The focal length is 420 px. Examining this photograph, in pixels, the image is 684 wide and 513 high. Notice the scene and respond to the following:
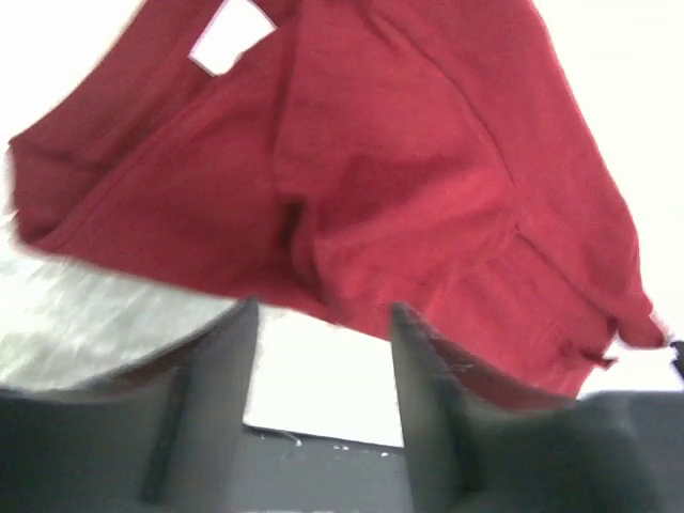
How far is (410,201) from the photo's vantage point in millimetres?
235

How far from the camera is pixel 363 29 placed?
20.0cm

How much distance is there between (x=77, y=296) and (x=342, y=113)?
5.99 inches

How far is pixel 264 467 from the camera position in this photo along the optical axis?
29.3cm

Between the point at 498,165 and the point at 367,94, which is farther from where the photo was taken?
the point at 498,165

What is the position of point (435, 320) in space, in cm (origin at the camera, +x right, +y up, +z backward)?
(7.3, -4.7, -32.1)

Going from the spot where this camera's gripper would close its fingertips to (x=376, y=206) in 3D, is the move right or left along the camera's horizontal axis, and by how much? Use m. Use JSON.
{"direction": "right", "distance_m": 0.025}

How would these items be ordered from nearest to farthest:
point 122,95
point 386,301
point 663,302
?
point 122,95
point 386,301
point 663,302

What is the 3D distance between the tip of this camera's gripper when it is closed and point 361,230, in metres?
0.079

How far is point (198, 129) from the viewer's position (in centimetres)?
17.4

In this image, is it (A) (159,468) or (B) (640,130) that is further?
(B) (640,130)

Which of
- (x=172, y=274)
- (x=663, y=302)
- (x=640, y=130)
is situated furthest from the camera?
(x=663, y=302)

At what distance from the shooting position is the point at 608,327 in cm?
51.3

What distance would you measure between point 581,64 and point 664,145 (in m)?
0.188

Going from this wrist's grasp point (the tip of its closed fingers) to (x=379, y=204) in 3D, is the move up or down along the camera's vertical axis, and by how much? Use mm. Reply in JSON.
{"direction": "up", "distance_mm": 47}

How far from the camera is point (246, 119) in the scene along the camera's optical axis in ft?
0.608

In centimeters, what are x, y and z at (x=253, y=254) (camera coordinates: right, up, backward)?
(-4.4, 0.2, -21.5)

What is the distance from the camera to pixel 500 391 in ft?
0.233

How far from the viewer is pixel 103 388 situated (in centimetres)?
7.0

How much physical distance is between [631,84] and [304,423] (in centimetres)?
37.9

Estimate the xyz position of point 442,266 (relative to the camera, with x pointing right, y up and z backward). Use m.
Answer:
(0.073, -0.005, -0.296)

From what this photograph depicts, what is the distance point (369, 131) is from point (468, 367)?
163mm

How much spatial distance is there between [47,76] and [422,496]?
0.183 metres

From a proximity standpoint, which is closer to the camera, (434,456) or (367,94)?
(434,456)

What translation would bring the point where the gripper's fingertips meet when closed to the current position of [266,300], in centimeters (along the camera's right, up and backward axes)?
(-3.5, -0.5, -8.4)

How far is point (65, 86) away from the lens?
15.6 cm

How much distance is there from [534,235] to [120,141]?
0.306 metres
